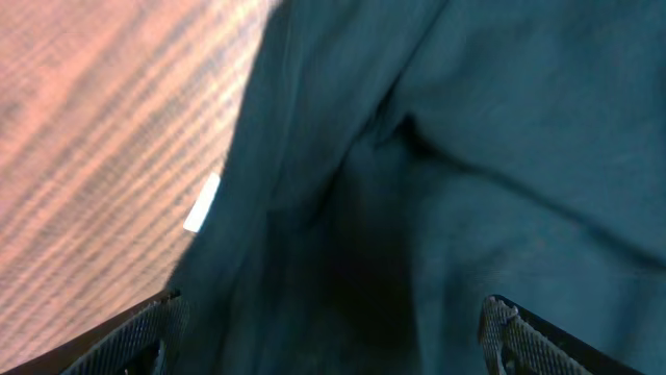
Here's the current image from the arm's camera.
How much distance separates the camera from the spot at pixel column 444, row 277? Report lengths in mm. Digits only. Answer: 142
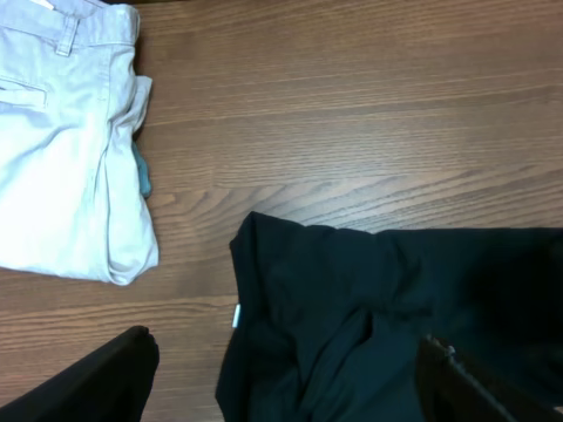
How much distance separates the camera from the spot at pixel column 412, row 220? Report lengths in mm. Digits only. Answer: 456
